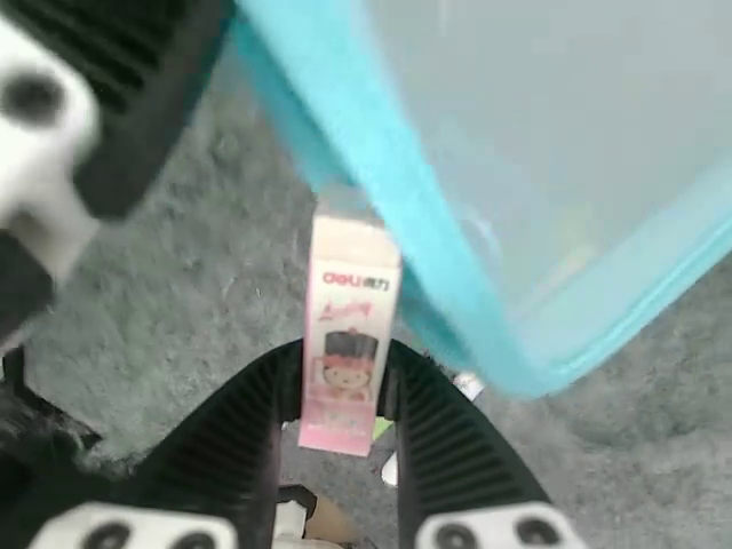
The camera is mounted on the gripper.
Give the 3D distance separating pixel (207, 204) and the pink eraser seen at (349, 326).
about 11.1 centimeters
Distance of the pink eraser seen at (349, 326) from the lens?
about 11.1 centimeters
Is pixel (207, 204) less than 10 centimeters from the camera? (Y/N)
N
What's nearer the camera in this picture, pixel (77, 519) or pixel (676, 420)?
pixel (77, 519)
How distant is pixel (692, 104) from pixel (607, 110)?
about 2.9 centimeters
